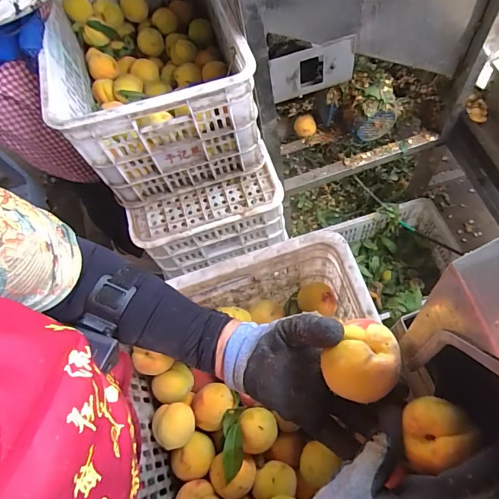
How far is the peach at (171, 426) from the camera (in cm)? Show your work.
Opposite edges: (173, 402), (173, 450)
Real size ≈ 6.9 cm
Size in the image = 450 - 402 = 48 px
Focal length ≈ 380 px
Depth = focal length × real size / size in the image = 380 × 6.9 / 48 = 54.6 cm
